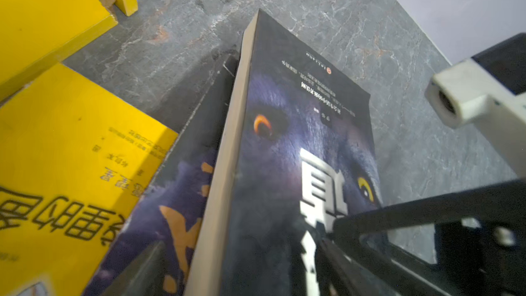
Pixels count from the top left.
**Question:** For the purple book at (179,203) to be kept by the crop, which half of the frame should be trimmed off, left or right?
**Answer:** right

**Question:** Viewed from the camera, which direction does the purple book at (179,203) move if it trades places with the yellow book at (30,177): right or left?
**Answer:** left

**Question:** In a left-to-right scan of the image, is the yellow book at (30,177) met before or after the midpoint?
**Answer:** before

